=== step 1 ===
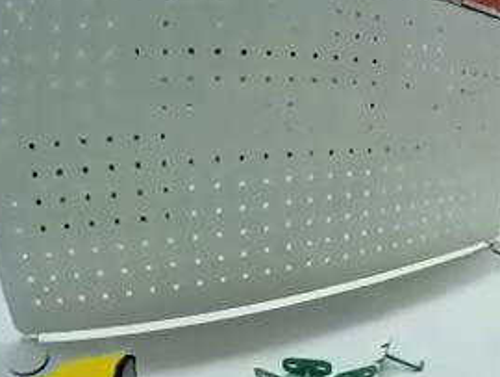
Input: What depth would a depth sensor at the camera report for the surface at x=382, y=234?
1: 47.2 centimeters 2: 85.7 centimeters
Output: 1
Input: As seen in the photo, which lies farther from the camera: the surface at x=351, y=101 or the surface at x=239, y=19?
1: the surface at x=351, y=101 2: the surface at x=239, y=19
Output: 1
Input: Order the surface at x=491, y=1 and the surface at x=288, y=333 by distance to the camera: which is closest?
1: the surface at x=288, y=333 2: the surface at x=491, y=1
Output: 1
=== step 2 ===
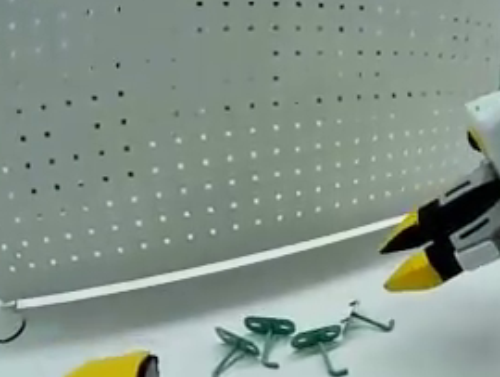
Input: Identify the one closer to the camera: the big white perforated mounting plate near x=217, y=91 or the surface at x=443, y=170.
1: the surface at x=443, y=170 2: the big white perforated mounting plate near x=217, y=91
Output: 2
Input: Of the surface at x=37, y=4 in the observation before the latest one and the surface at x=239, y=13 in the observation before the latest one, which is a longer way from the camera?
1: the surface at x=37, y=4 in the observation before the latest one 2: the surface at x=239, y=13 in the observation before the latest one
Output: 2
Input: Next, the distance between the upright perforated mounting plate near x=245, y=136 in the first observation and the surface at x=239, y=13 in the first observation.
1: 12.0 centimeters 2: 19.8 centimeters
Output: 1
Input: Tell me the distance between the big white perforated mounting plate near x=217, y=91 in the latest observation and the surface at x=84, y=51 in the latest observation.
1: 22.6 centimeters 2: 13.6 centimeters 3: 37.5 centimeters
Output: 2
